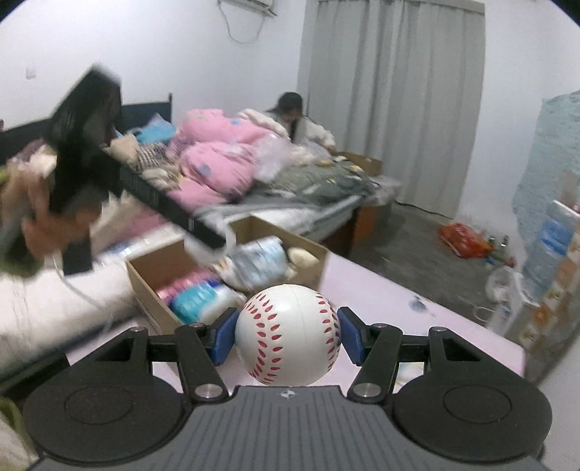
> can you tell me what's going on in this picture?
a gripper with black jaws is holding a white ball with red baseball-style stitching over a pale table, with an open cardboard box, a blurry hand holding a dark device and a cluttered room behind it.
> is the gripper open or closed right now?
it's closed around something, with a jaw pressed in on each side.
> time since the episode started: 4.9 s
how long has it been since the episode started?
it's been 4.9 seconds.
> distance camera the box at 152,267
1.5 feet.
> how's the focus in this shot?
the gripper and what it holds are fairly sharp, but the hand on the left is very blurry.
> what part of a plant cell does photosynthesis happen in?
the chloroplasts
